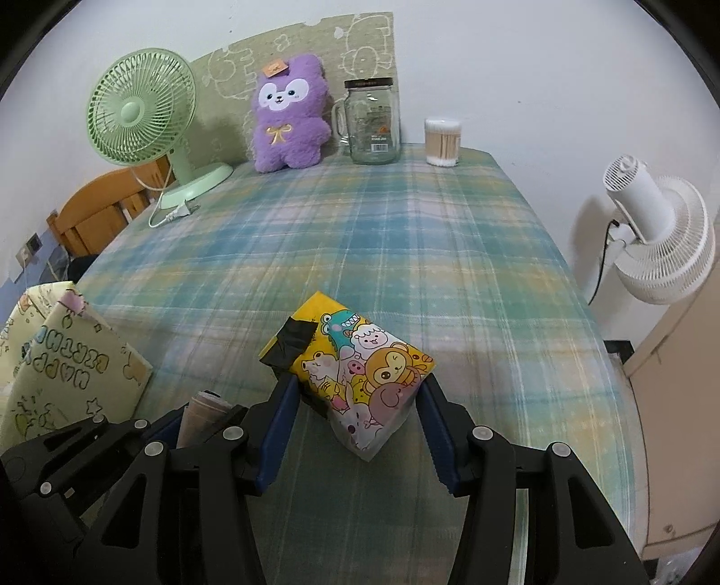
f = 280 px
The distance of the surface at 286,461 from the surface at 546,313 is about 201 mm.
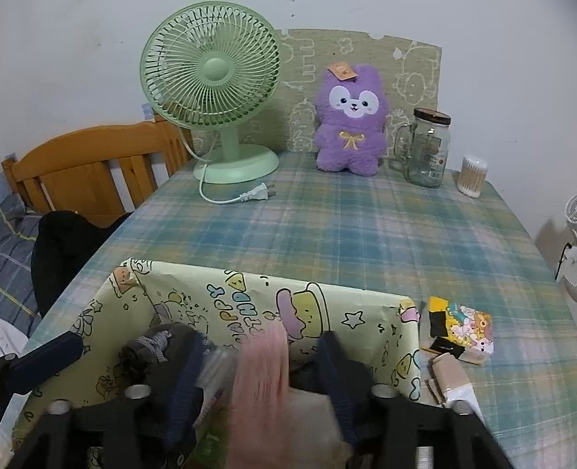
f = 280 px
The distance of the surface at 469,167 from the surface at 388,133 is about 190 mm.
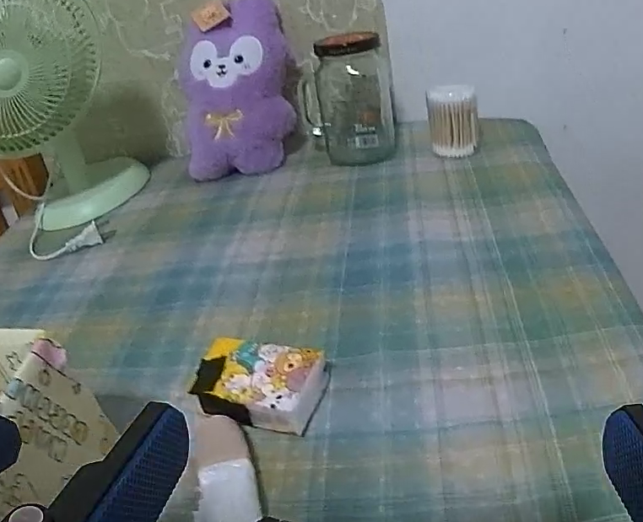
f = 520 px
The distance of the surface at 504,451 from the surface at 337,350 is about 133 mm.
